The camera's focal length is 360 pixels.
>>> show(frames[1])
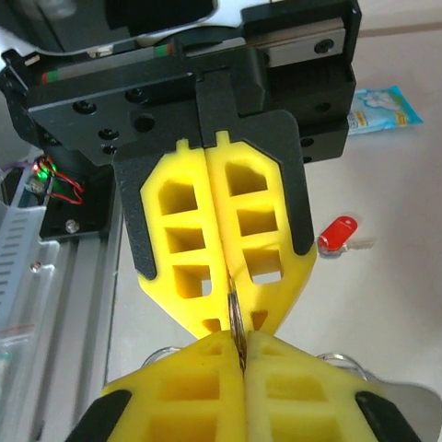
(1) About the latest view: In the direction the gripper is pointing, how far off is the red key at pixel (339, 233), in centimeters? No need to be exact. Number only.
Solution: 24
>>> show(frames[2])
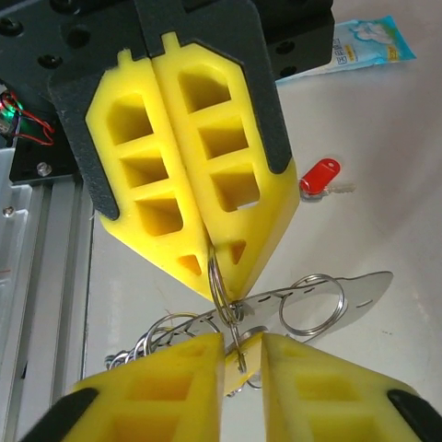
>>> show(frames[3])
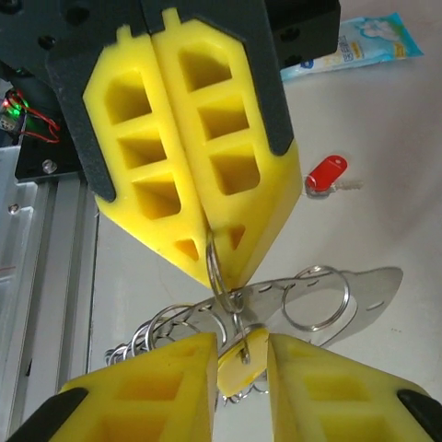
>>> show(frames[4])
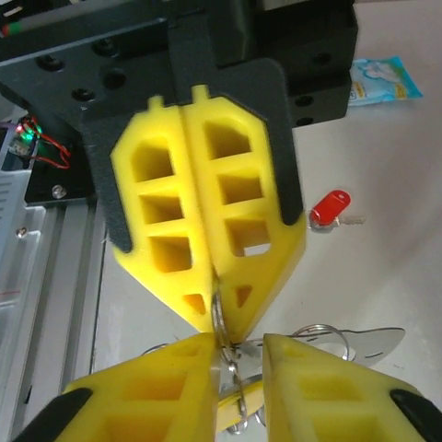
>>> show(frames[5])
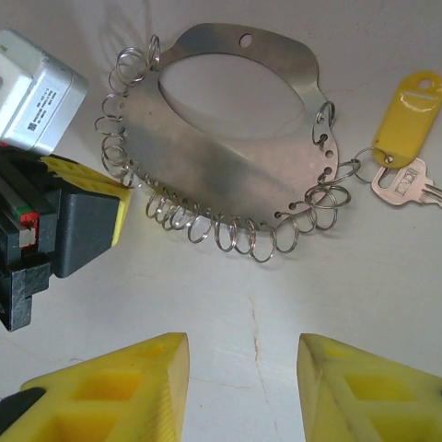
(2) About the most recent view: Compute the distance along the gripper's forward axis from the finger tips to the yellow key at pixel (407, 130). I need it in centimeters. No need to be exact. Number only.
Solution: 11
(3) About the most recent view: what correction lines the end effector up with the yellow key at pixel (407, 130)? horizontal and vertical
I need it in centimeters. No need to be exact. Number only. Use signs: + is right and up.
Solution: 8, 3
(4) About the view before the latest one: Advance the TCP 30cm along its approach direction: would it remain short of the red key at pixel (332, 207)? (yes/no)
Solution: no
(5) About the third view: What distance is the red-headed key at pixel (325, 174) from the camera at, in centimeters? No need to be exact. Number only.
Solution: 34
